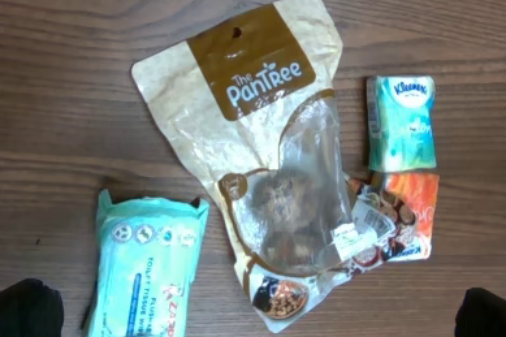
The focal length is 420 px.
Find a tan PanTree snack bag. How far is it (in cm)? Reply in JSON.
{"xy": [234, 87], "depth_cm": 28.5}
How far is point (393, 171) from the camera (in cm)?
33.0
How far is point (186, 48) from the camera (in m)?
0.291
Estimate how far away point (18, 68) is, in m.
0.275
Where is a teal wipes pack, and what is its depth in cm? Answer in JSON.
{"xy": [151, 228], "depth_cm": 29.3}
